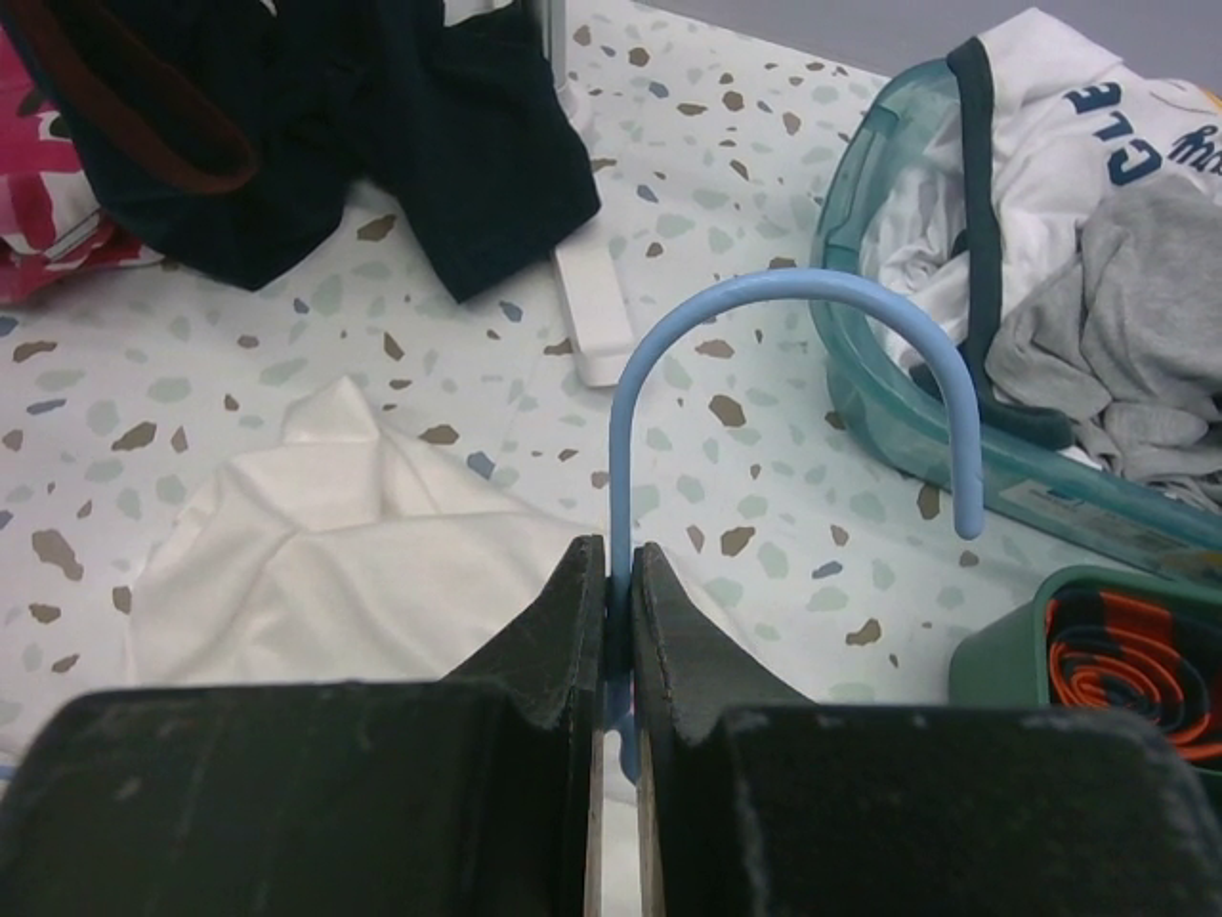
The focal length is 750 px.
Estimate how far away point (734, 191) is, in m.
0.457
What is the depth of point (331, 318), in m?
0.388
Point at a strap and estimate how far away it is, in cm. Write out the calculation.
Pixel: (125, 125)
Edge pixels: (94, 125), (155, 57)
Size in the image = √((155 − 94)² + (125 − 57)²) = 91 px
Real size ≈ 3.2 cm
Depth = focal length × real size ÷ size in the image = 750 × 3.2 ÷ 91 = 26.4 cm
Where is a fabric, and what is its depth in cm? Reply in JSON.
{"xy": [222, 153], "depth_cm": 29.0}
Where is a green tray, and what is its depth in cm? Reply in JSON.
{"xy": [999, 667], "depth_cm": 29.7}
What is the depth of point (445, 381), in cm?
38.1
